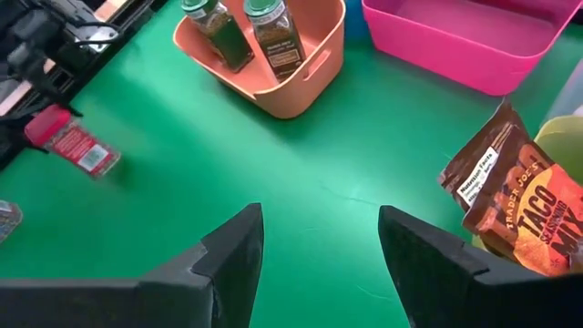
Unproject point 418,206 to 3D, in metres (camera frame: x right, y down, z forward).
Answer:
(0.121, 0.039, 0.291)

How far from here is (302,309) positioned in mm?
284

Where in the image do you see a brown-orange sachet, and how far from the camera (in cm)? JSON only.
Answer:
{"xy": [517, 204], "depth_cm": 20.2}

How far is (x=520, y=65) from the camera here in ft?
0.848

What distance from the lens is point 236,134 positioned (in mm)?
395

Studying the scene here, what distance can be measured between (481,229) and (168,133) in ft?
1.319

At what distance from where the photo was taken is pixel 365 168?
0.323 meters

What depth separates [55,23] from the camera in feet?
1.050

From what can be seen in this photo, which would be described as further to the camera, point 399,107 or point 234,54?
point 234,54

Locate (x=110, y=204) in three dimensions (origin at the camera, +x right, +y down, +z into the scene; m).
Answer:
(-0.260, 0.052, 0.411)

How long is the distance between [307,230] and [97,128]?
0.408 meters

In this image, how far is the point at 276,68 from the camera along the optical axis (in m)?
0.375

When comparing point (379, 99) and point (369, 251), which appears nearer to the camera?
point (369, 251)

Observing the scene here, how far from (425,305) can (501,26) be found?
39.0cm

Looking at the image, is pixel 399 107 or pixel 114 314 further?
pixel 399 107

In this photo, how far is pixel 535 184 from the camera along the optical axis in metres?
0.205

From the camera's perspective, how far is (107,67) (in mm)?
554

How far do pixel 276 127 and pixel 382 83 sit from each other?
5.56 inches
